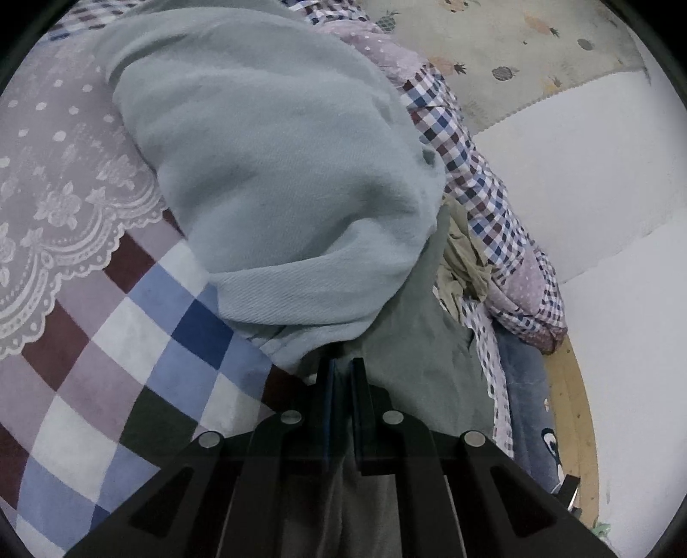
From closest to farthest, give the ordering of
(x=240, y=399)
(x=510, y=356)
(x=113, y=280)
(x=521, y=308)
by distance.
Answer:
1. (x=113, y=280)
2. (x=240, y=399)
3. (x=521, y=308)
4. (x=510, y=356)

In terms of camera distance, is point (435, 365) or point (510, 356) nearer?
point (435, 365)

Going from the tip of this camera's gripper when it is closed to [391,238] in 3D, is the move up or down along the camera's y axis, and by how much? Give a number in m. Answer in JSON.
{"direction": "up", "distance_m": 0.059}

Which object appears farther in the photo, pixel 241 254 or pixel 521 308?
pixel 521 308

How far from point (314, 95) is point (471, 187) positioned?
0.624 metres

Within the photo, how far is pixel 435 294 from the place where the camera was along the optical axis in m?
0.382

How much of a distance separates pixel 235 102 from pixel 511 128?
1.213 metres

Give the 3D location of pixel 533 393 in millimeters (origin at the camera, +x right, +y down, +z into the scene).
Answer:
(781, 387, 791)

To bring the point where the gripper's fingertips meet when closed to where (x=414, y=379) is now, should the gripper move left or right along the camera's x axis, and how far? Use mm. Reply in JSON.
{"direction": "right", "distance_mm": 57}

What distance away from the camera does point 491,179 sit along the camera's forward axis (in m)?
0.587

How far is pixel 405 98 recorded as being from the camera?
1.392ft

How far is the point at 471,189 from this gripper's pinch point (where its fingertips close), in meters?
0.630

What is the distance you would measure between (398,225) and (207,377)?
3.88 inches

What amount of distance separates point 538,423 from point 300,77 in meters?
1.121

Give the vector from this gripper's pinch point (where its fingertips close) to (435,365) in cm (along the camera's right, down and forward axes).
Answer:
(8.3, 2.4, 8.1)

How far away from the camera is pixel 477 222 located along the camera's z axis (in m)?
0.624

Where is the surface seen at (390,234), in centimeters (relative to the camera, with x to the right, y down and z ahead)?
(2.1, -2.5, 10.3)

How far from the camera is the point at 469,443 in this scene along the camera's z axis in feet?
0.204

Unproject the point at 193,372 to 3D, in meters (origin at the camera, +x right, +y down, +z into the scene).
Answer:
(-0.056, 0.029, 0.088)

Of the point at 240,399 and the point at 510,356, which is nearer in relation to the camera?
the point at 240,399

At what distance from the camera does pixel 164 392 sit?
0.074m

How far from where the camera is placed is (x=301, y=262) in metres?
0.093

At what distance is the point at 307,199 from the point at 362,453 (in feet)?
0.272

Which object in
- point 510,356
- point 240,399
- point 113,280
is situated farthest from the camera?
point 510,356

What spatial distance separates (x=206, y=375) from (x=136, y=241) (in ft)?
0.219

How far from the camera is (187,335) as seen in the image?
0.094m

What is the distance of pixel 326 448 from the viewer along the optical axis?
67 mm
